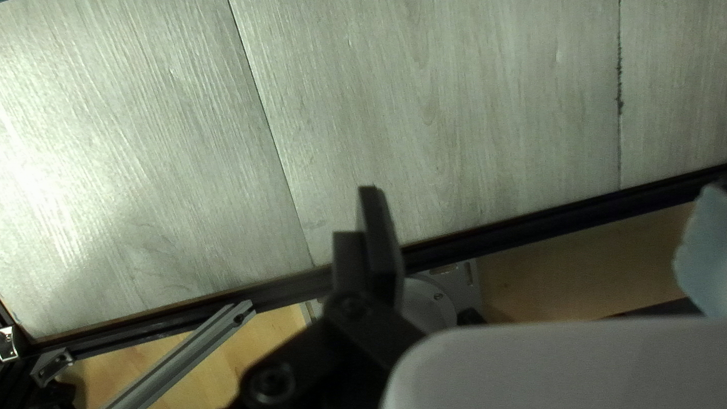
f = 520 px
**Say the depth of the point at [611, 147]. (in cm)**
It's about 50.6 centimeters away.

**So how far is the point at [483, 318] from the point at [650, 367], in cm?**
~51.6 centimeters

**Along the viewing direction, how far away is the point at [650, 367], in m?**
0.080 meters or so.

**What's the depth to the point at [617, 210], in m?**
Maybe 0.520 meters.

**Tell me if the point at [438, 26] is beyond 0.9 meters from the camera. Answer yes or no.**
No

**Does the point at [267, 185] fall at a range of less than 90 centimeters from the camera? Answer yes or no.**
Yes

